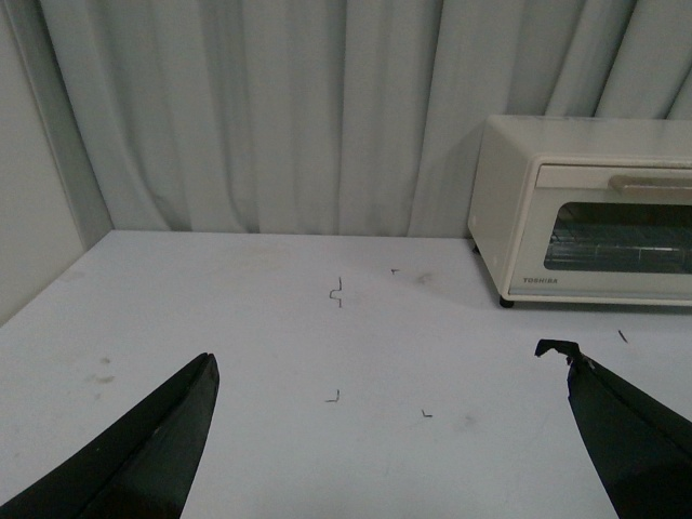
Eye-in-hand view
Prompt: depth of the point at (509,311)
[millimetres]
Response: 558 mm

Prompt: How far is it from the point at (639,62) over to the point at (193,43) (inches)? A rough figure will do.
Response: 23 in

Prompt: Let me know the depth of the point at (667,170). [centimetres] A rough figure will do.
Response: 43 cm

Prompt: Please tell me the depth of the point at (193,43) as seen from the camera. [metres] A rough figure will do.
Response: 0.55 m

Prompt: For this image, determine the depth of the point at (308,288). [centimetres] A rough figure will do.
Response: 60 cm

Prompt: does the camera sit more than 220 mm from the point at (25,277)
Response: yes

